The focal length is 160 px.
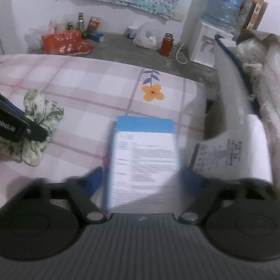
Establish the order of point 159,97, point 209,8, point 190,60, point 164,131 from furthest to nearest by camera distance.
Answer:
point 190,60 > point 209,8 > point 159,97 > point 164,131

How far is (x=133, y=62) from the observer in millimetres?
1038

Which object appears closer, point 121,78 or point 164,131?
point 164,131

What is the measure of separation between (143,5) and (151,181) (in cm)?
142.2

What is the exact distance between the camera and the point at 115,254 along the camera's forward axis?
0.04 metres

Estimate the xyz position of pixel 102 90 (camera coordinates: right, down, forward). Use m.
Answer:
(-0.054, -0.071, 0.221)

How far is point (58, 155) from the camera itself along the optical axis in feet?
0.56

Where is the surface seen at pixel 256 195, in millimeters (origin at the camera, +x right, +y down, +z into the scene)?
(63, 31, 67)

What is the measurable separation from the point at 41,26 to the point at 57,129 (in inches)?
62.65

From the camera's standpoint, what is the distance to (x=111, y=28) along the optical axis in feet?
4.05

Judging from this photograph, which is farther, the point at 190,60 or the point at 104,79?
the point at 190,60

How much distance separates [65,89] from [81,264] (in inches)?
9.28

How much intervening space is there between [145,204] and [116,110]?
0.12 metres

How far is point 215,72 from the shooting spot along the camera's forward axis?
1.09 m

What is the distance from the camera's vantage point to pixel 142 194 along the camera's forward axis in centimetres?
13.3

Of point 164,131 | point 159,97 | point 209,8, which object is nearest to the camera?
point 164,131

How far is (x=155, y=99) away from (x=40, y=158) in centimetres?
16.9

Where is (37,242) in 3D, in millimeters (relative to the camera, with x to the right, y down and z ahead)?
(-37, 37, 40)

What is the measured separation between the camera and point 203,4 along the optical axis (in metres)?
0.85

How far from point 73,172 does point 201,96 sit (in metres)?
0.20

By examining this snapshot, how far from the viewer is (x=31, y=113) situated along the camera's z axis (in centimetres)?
17.7

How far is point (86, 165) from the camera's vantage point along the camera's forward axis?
0.551ft

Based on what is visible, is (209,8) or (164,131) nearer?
(164,131)
